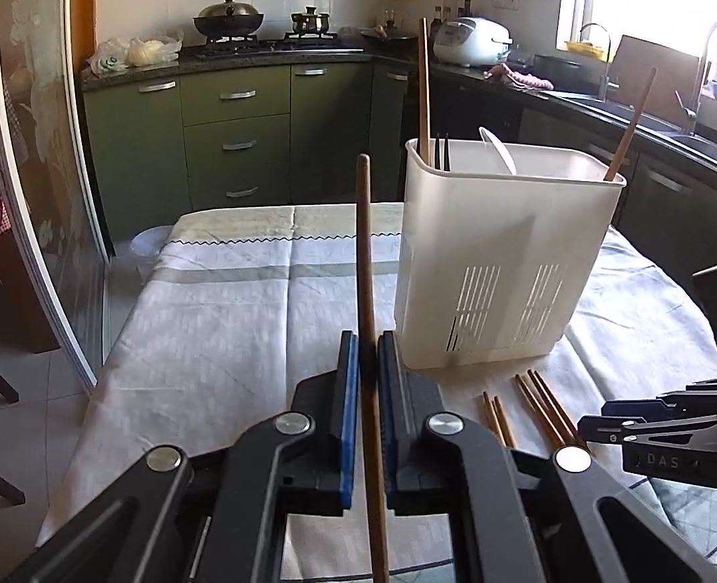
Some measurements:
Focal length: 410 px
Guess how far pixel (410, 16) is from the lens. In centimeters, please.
189.9 cm.

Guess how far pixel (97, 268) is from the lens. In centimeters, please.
132.3 cm.

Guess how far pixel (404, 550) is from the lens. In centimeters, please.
19.3 cm.

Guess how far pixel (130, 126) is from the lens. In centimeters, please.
131.9 cm.

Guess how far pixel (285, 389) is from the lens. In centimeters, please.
28.3 cm.

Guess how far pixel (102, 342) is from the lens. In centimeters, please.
112.7 cm.

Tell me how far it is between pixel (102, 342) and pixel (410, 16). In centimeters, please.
217.7 cm.

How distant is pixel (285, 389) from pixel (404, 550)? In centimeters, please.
13.9 cm.

